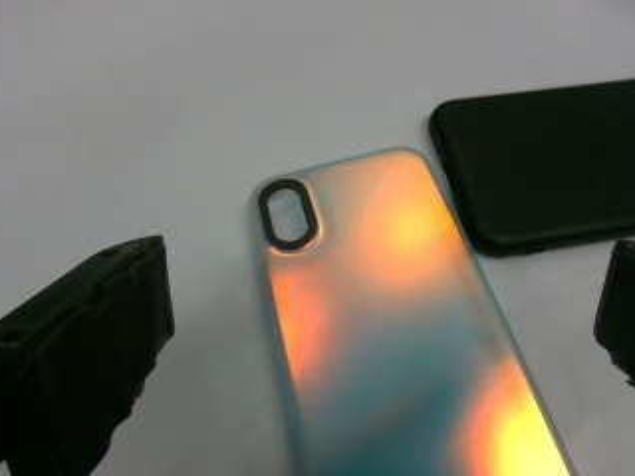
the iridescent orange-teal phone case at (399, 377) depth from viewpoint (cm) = 13.6
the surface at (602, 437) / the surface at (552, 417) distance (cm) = 1.6
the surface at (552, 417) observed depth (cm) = 13.3
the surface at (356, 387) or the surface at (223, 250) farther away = surface at (223, 250)
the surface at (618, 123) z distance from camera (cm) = 17.7
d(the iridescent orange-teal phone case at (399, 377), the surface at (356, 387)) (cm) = 1.4
